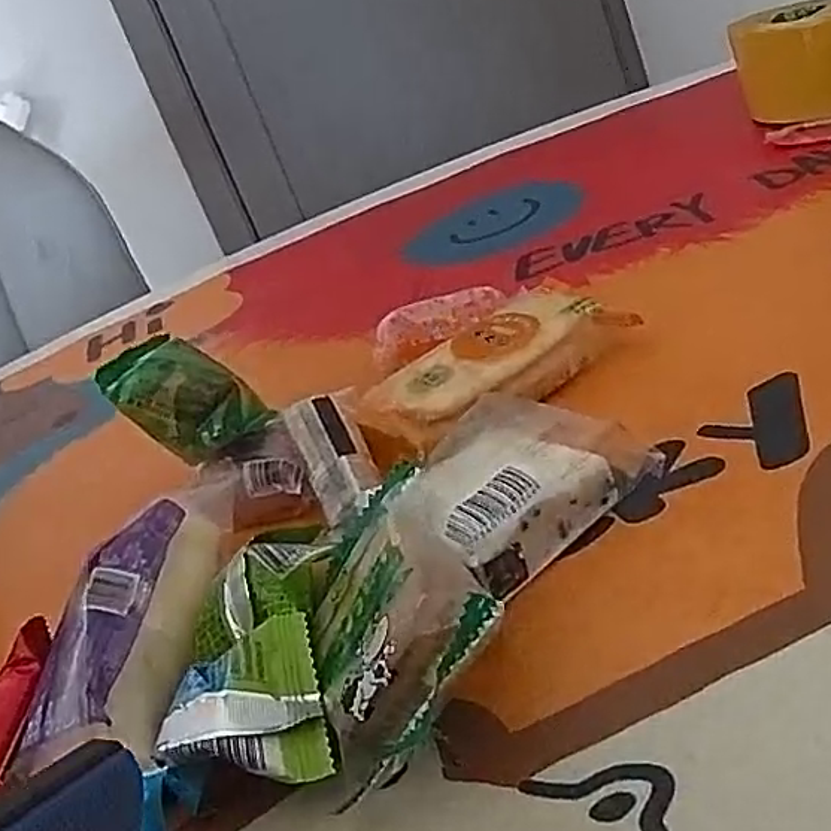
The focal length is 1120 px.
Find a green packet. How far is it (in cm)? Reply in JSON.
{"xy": [163, 385], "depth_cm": 35.8}
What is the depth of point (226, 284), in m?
0.616
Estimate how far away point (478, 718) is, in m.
0.271
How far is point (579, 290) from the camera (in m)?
0.452
